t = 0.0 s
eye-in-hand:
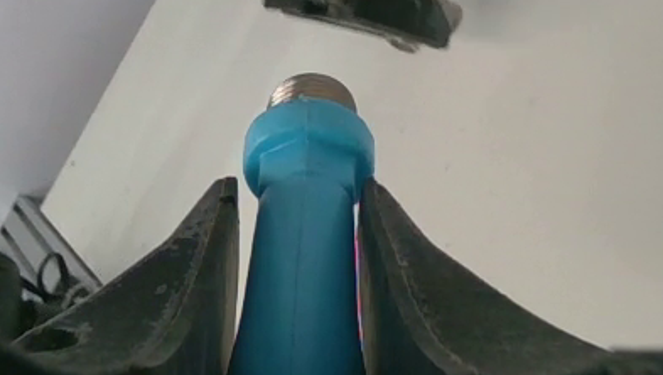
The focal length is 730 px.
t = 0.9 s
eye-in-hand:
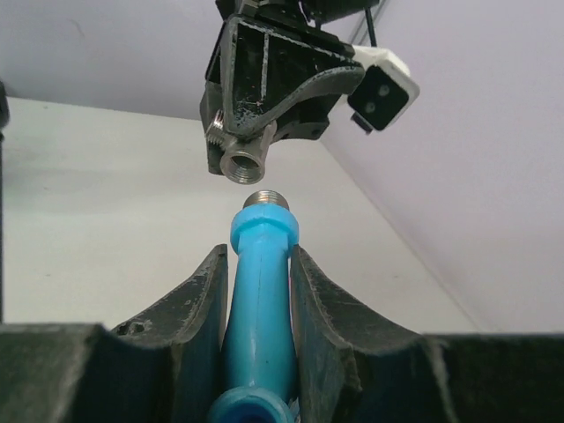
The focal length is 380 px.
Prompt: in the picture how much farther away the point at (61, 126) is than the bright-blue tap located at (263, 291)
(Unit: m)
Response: 0.494

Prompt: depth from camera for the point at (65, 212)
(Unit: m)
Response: 0.490

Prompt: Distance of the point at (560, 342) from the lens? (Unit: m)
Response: 0.035

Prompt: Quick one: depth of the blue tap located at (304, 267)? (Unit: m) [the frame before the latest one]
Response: 0.120

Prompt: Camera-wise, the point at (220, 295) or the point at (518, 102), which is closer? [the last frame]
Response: point at (220, 295)

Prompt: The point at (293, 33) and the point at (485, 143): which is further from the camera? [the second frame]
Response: point at (485, 143)

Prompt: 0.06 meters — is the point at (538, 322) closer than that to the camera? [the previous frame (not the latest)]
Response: Nope.

